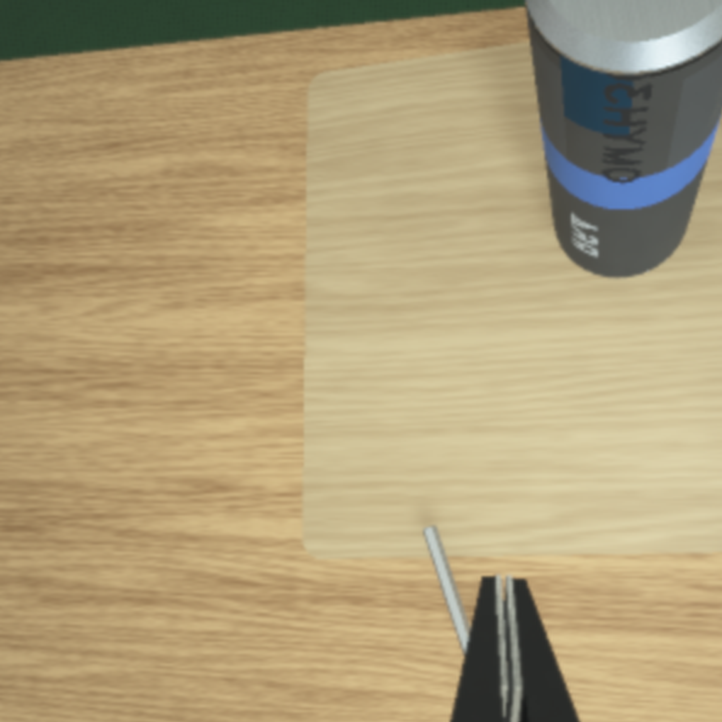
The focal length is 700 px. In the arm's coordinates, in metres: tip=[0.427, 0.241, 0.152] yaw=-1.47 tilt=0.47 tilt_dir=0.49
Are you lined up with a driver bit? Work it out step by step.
Driver bit: pixel (448, 584)
Going straight down, the gripper lands at: (542, 576)
Error right in the picture ≈ -0.035 m
Error up in the picture ≈ -0.007 m
Picture right, in the arm's axes = (cos(yaw), sin(yaw)) = (cos(-1.47), sin(-1.47)) = (0.101, -0.995)
Picture up, in the arm's axes = (-sin(yaw), cos(yaw)) = (0.995, 0.101)
Move = error right × picture right + error up × picture up = -0.035 × (0.101, -0.995) + (-0.007) × (0.995, 0.101) = (-0.011, 0.034) m
Goal = tip + move = (0.427, 0.241) + (-0.011, 0.034) = (0.416, 0.275) m
Length of the move = √((-0.011)² + 0.034²) = 0.036 m
Lined up (within 0.02 m)? 0.036 ≥ 0.02, so no
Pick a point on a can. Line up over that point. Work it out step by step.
Can: pixel (630, 103)
Going straight down, the gripper lands at: (542, 576)
Error right in the picture ≈ 0.023 m
Error up in the picture ≈ 0.117 m
Picture right, in the arm's axes = (cos(yaw), sin(yaw)) = (cos(-1.47), sin(-1.47)) = (0.101, -0.995)
Picture up, in the arm's axes = (-sin(yaw), cos(yaw)) = (0.995, 0.101)
Move = error right × picture right + error up × picture up = 0.023 × (0.101, -0.995) + 0.117 × (0.995, 0.101) = (0.119, -0.011) m
Goal = tip + move = (0.427, 0.241) + (0.119, -0.011) = (0.546, 0.230) m
Length of the move = √(0.119² + (-0.011)²) = 0.120 m
Lined up before moving (within 0.02 m)? 0.120 ≥ 0.02, so no
